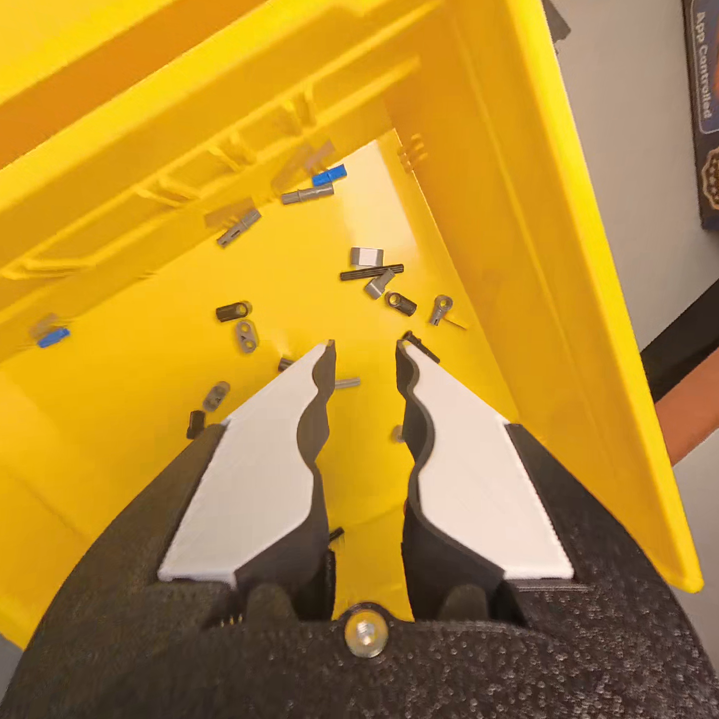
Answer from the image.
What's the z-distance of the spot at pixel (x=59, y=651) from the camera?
5.2 centimetres

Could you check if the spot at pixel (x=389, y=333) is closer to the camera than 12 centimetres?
nope

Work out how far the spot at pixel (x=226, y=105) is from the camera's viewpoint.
9.8 centimetres

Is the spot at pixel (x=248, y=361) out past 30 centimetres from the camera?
nope

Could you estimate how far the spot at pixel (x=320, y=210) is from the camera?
18.6 centimetres

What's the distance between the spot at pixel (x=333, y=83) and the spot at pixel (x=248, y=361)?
12.8 centimetres

